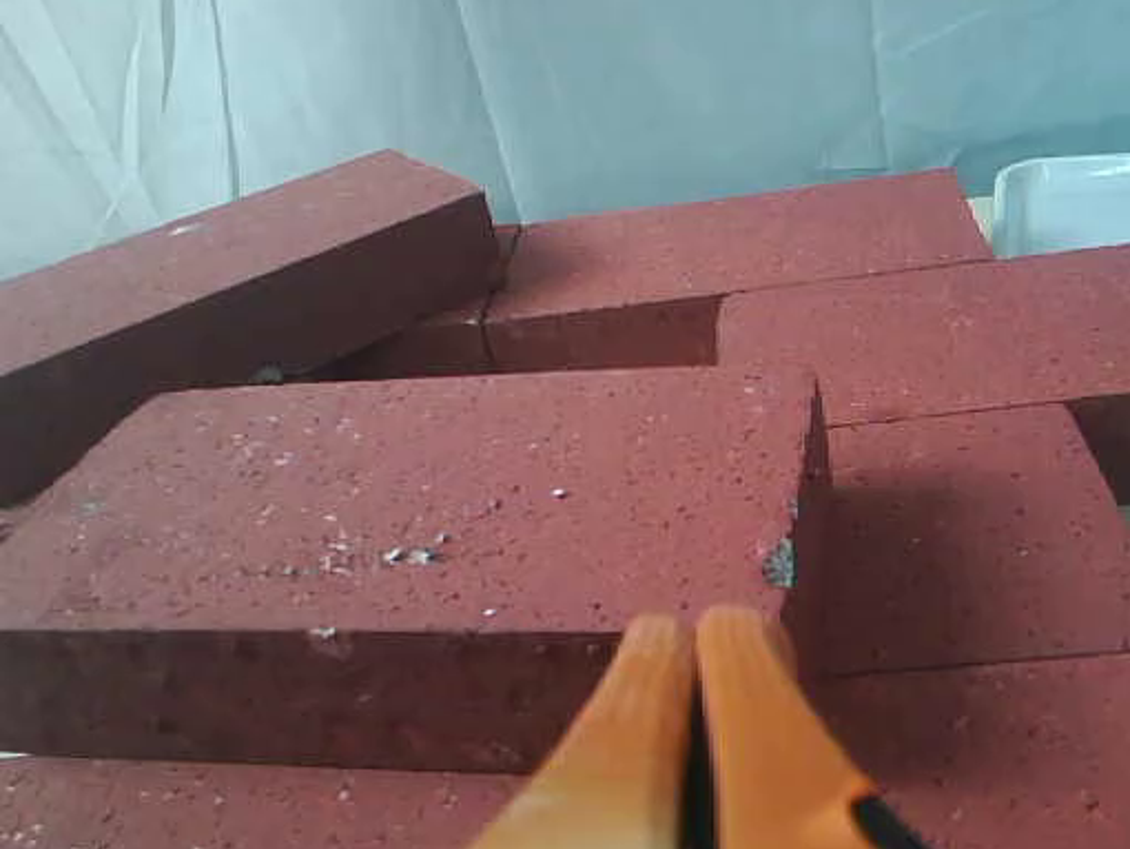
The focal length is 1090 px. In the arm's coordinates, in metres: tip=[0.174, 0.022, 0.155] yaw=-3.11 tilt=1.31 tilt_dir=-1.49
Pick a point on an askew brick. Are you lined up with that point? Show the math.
Askew brick: at (424, 506)
Going straight down, the gripper lands: below the image
Error right in the image ≈ -0.092 m
Error up in the image ≈ 0.150 m
Image right, in the arm's axes = (cos(yaw), sin(yaw)) = (cos(-3.11), sin(-3.11)) = (-1.000, -0.032)
Image up, in the arm's axes = (-sin(yaw), cos(yaw)) = (0.032, -1.000)
Move = error right * image right + error up * image up = -0.092 * (-1.000, -0.032) + 0.150 * (0.032, -1.000) = (0.097, -0.147) m
Target = tip + move = (0.174, 0.022) + (0.097, -0.147) = (0.271, -0.125) m
Length of the move = sqrt(0.097^2 + (-0.147)^2) = 0.176 m
Lined up (within 0.02 m)? 0.176 >= 0.02, so no
